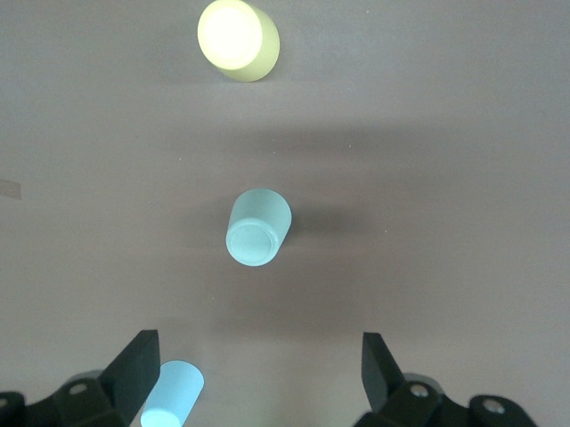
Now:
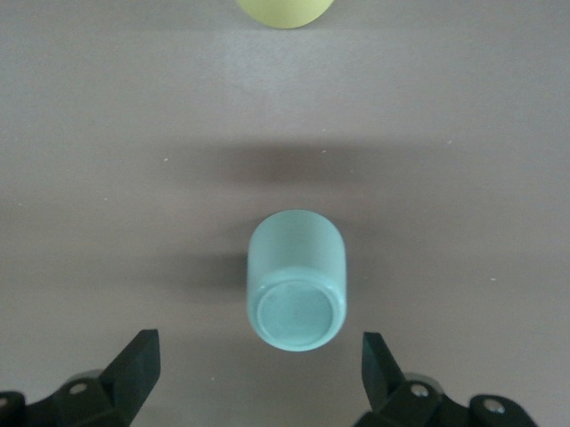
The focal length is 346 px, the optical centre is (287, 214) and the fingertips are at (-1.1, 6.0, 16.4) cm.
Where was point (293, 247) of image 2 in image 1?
[253, 208]
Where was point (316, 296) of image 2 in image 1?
[262, 234]
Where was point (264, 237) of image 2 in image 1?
[240, 202]
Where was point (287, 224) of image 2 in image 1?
[253, 196]
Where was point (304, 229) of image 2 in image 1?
[262, 200]
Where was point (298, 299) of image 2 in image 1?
[252, 235]
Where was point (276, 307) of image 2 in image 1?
[240, 239]
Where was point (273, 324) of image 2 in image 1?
[238, 248]
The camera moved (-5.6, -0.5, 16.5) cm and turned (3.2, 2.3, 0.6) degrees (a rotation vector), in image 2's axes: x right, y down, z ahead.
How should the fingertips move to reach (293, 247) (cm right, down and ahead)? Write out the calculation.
Match in image 1: (253, 208)
Lens distortion: small
Without the rotation = (253, 208) rotated by (-3.2, -2.3, -0.6) degrees = (239, 228)
Shift in x = 239 − 293 = -54 px
Pixels from centre = 239 − 287 = -48 px
Depth = (focal length × move right − pixels from centre × move ahead) / shift = (346 × (-5.6) − (-48) × 16.5) / (-54) = (-1937.6 − (-792)) / (-54) = -1145.6 / (-54) = 21.2 cm
Right of the camera = (x − centre x) × depth / focal length = (293 − 287) × 21.2 / 346 = 0.4 cm
Down from the camera = (y − centre y) × depth / focal length = (247 − 214) × 21.2 / 346 = 2.0 cm
From the fingertips = (right, down, depth) − fingertips = (0.4, 2.0, 21.2) − (-1.1, 6.0, 16.4) = (1.5, -4.0, 4.8) cm
Between the fingers? no
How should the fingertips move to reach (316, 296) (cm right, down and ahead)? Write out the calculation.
Match in image 1: (262, 234)
Lens distortion: small
Without the rotation = (262, 234) rotated by (-3.2, -2.3, -0.6) degrees = (248, 254)
Shift in x = 248 − 316 = -68 px
Pixels from centre = 248 − 287 = -39 px
Depth = (focal length × move right − pixels from centre × move ahead) / shift = (346 × (-5.6) − (-39) × 16.5) / (-68) = (-1937.6 − (-643.5)) / (-68) = -1294.1 / (-68) = 19.0 cm
Right of the camera = (x − centre x) × depth / focal length = (316 − 287) × 19.0 / 346 = 1.6 cm
Down from the camera = (y − centre y) × depth / focal length = (296 − 214) × 19.0 / 346 = 4.5 cm
From the fingertips = (right, down, depth) − fingertips = (1.6, 4.5, 19.0) − (-1.1, 6.0, 16.4) = (2.7, -1.5, 2.6) cm
Between the fingers? no
